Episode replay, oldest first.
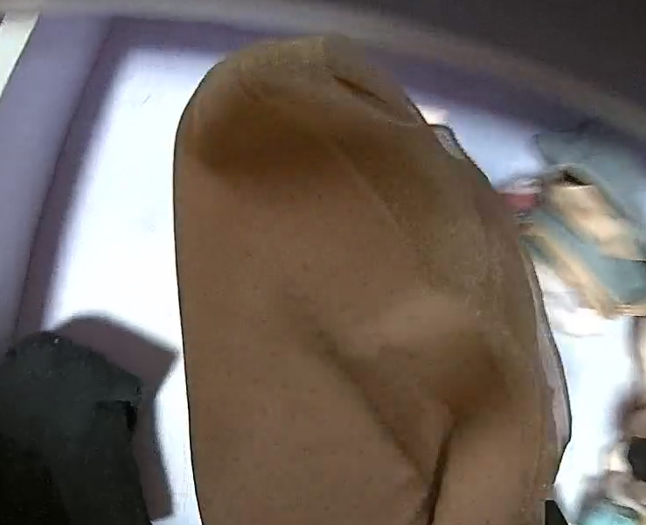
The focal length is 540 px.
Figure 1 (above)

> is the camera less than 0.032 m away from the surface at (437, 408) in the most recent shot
No.
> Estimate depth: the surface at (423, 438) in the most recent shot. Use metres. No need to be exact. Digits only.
0.08
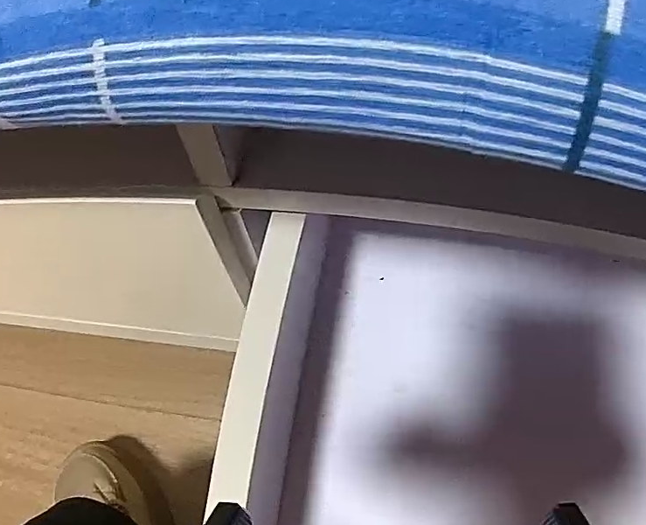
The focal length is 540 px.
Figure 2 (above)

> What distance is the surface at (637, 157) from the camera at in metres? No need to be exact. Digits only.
0.08
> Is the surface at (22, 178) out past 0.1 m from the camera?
Yes.
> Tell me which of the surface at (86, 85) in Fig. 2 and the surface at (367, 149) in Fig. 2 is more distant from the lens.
surface at (367, 149) in Fig. 2
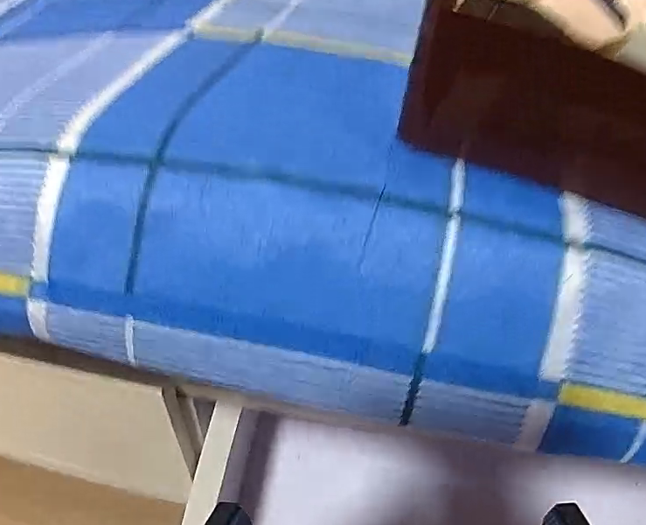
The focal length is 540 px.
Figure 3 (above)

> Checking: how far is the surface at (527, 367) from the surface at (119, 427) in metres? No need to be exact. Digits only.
0.27
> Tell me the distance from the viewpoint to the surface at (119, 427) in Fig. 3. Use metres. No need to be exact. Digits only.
0.32
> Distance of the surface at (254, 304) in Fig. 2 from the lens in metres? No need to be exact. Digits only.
0.25
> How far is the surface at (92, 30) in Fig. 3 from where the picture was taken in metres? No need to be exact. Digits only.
0.25
